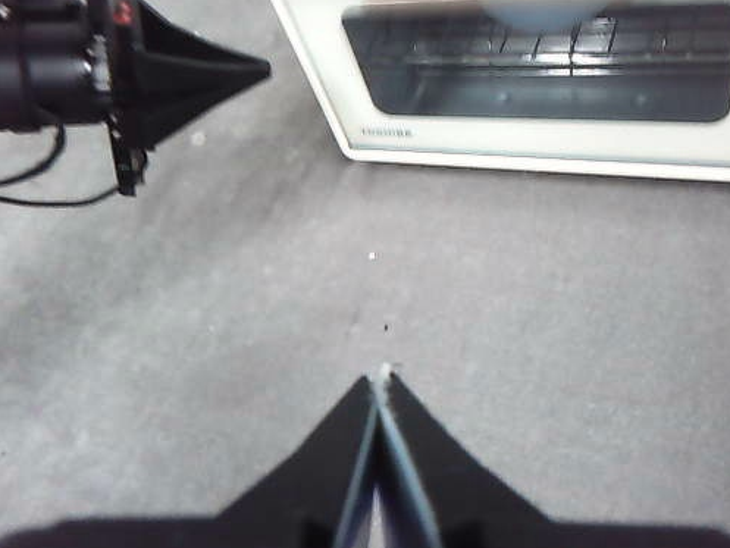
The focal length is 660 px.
Estimate how far from the lens the spot at pixel (319,407) is. Answer in cm. Number only.
42.2

Please report the distance between the lens and the spot at pixel (276,191). Answer in cm. Number only.
54.9

How far is the spot at pixel (460,168) from where the picture was taken, in cm? Number only.
50.4

What is the direct line distance between the spot at pixel (181,71) and the spot at pixel (453,121), in cm? Number only.
17.8

Give me the depth of the spot at pixel (453,121). Answer in cm. Number only.
44.3

Guess how far the spot at pixel (127,366) is from the lens. Answer in cm. Number only.
48.9

Depth order question: does the spot at pixel (481,284) come after the spot at pixel (181,71) going away from the camera? (Y/N)
Y

Estimate, in the real 3D scene, the distance from the spot at pixel (319,407) to the spot at pixel (127,366). Answer in cm. Number only.
15.9

